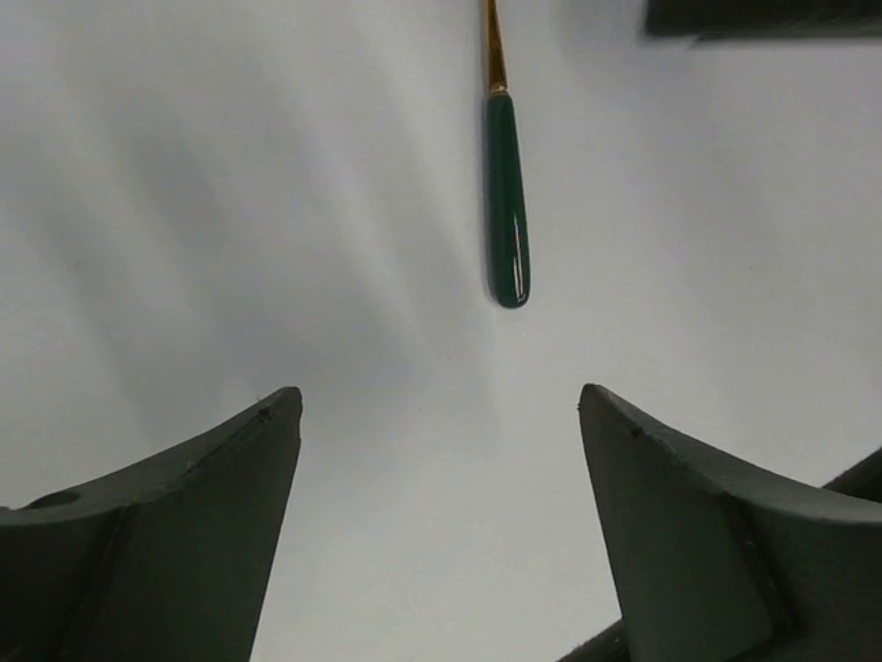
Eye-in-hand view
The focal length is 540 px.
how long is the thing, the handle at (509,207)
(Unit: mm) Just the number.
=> 83
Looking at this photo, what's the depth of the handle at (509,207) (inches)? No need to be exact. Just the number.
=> 8
